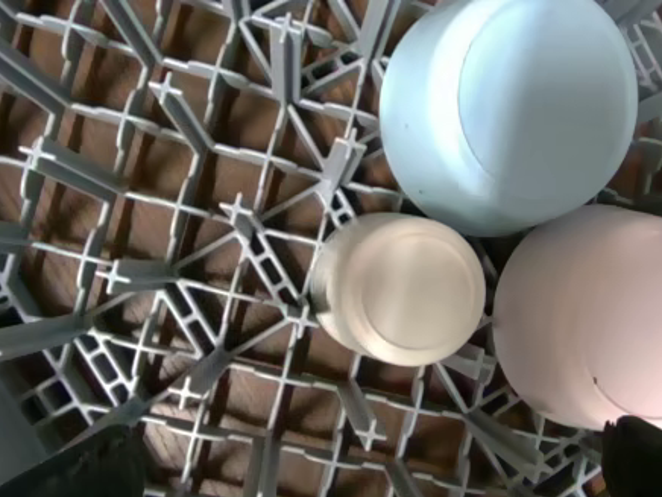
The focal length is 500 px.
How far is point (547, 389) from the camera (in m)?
0.233
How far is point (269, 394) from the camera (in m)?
0.284
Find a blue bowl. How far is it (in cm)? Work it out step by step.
Pixel: (506, 105)
Opposite edges: (380, 118), (635, 118)
Apparent size = 635 − 380 = 255 px
Physical size ≈ 11.4 cm
Distance from the camera = focal length × physical size / apparent size = 500 × 11.4 / 255 = 22.4 cm
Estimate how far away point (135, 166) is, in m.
0.276
